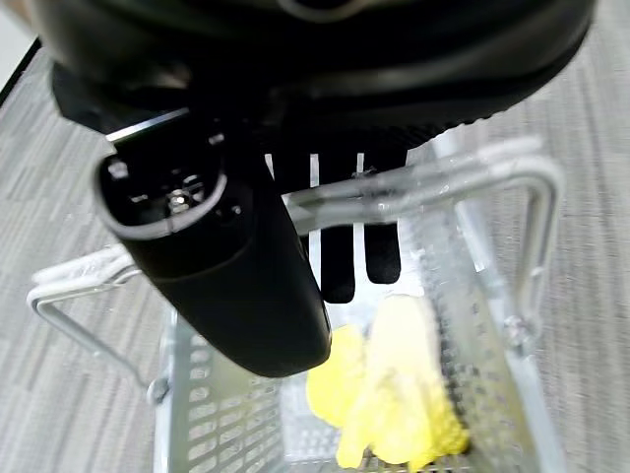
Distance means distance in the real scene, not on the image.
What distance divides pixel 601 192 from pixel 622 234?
0.293 ft

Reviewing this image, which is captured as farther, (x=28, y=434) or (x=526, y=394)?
(x=28, y=434)

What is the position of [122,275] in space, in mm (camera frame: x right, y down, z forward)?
(-103, 16, 160)

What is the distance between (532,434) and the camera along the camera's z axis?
16.3 centimetres

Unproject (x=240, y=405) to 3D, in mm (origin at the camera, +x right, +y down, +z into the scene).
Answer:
(-66, 143, 267)

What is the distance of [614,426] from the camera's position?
0.435 metres

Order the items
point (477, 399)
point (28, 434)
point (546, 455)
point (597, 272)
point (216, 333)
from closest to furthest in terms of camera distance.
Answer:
point (216, 333) → point (546, 455) → point (477, 399) → point (597, 272) → point (28, 434)

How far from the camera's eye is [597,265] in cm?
51.9

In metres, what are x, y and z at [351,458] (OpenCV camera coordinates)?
(0.033, 0.182, 0.256)

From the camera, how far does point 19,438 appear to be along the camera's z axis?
83.3 cm

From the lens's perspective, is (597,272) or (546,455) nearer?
(546,455)

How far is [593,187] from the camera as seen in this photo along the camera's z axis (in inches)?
22.45

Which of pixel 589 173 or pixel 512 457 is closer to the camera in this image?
pixel 512 457

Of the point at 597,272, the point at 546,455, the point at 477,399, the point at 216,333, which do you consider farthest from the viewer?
the point at 597,272

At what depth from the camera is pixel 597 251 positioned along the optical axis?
527mm

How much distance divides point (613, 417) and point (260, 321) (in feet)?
2.111

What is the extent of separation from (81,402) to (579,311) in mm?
1165

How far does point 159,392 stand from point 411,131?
23.7 centimetres

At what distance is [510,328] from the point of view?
0.174 m

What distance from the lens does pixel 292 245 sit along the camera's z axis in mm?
66

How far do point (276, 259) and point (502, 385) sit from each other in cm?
19.1

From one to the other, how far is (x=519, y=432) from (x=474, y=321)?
6.9cm

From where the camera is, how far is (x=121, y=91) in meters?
0.050
